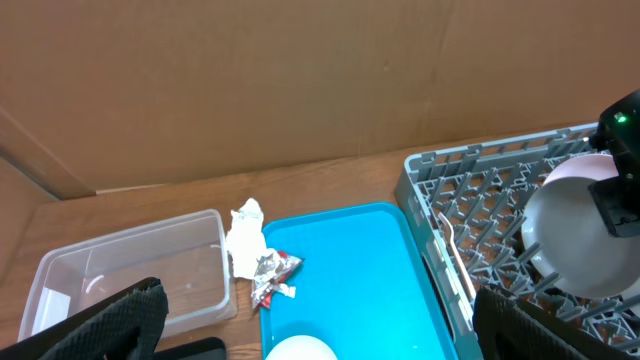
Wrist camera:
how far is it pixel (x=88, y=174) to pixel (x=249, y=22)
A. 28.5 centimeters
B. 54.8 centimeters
B. 54.8 centimeters
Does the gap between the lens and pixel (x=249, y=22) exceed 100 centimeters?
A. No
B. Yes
A. No
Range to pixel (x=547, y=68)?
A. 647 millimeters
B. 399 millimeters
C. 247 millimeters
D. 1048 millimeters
A. 647 millimeters
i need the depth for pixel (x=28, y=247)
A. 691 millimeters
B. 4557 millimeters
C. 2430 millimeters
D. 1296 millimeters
A. 691 millimeters
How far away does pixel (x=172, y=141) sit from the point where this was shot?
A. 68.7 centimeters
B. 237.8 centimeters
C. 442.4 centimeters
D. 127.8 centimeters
A. 68.7 centimeters
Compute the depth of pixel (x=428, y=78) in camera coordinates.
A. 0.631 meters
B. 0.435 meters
A. 0.631 meters
